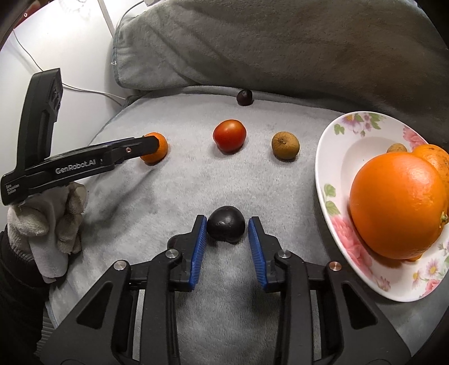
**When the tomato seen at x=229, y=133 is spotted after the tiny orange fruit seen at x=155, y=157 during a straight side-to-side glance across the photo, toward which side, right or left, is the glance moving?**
right

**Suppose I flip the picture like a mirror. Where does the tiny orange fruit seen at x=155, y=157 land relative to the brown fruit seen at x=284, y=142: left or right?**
right

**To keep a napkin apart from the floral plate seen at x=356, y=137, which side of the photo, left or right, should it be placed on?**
left

